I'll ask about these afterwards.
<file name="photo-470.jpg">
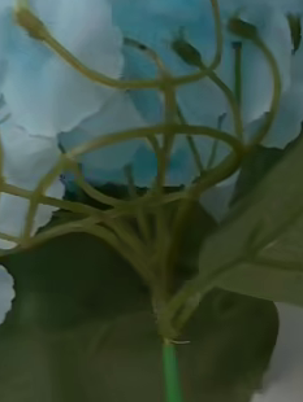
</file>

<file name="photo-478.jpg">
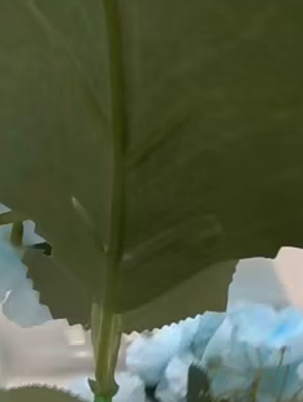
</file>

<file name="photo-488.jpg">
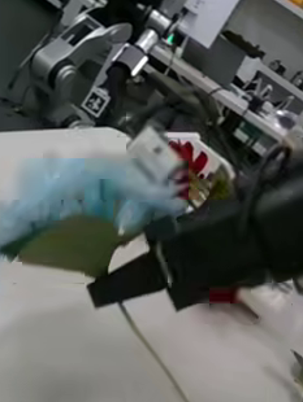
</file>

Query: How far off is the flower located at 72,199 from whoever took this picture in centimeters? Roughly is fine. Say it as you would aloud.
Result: Thirty-seven centimetres.
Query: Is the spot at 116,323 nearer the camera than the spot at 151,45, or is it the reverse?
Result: The spot at 116,323.
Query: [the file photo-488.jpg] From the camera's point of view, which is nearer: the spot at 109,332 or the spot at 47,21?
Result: The spot at 109,332.
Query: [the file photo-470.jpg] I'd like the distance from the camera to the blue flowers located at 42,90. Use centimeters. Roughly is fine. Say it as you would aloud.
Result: Twelve centimetres.
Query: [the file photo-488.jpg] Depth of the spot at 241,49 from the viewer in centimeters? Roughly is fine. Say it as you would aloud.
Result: Three hundred twenty-six centimetres.
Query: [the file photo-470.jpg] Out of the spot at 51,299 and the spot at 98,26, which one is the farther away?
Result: The spot at 51,299.
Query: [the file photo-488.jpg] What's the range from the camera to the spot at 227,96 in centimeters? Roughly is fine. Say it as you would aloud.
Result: Three hundred four centimetres.
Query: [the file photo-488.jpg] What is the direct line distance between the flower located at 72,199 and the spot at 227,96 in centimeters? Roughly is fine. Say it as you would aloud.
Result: Two hundred seventy-seven centimetres.
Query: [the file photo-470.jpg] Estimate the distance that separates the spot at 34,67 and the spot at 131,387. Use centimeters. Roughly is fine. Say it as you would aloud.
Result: Nine centimetres.
